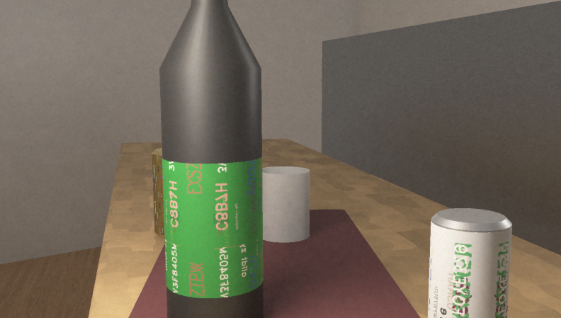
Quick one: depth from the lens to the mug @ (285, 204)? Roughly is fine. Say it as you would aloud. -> Eighty-one centimetres.
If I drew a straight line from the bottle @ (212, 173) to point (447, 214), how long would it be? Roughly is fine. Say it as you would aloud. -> Nineteen centimetres.
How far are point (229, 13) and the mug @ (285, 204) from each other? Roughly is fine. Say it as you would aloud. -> Thirty-six centimetres.
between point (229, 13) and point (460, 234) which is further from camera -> Point (229, 13).
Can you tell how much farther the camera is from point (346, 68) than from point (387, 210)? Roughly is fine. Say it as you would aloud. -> Eighty-nine centimetres.
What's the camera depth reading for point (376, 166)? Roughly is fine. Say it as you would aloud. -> One hundred seventy centimetres.
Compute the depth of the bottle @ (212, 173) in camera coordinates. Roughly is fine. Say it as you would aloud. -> Fifty centimetres.
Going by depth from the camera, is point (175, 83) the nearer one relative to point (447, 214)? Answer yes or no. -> No.
